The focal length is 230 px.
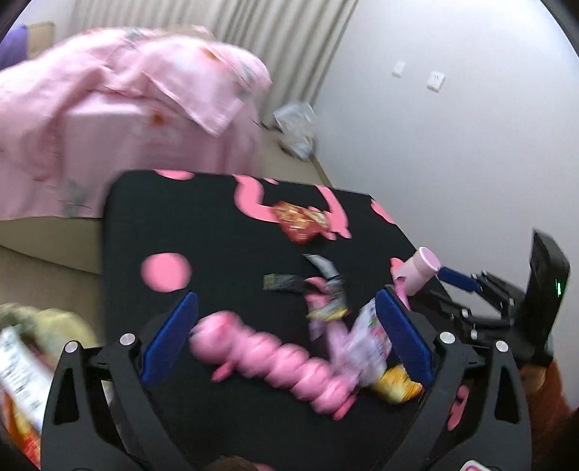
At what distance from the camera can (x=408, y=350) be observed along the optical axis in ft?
0.24

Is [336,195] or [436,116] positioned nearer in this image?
[336,195]

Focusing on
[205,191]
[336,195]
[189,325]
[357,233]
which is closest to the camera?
[189,325]

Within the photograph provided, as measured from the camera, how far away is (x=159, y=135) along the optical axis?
32.0 cm

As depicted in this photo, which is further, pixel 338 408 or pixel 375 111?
pixel 375 111

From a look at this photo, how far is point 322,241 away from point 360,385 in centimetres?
20.8

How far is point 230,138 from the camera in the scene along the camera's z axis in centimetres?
37.9

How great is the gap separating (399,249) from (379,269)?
112 mm

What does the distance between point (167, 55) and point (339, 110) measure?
149.0 cm

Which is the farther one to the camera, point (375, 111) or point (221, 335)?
point (375, 111)

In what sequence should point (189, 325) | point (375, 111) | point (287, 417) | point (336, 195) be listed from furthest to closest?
point (375, 111), point (336, 195), point (287, 417), point (189, 325)

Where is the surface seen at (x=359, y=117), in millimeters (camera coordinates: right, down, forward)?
(446, -740, 1252)

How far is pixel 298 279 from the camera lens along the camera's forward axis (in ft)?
0.83

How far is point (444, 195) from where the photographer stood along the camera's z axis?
71.0 centimetres

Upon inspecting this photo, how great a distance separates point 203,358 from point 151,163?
1.173 feet

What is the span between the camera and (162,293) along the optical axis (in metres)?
0.18

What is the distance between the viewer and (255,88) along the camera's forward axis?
0.41 m

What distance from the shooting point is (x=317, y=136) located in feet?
5.84

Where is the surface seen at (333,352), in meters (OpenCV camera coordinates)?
(0.041, 0.108, 0.187)

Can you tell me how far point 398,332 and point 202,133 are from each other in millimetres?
387

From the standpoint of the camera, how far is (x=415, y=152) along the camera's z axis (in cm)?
84.8

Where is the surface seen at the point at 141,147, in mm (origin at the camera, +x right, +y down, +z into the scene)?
(-265, -156, 323)
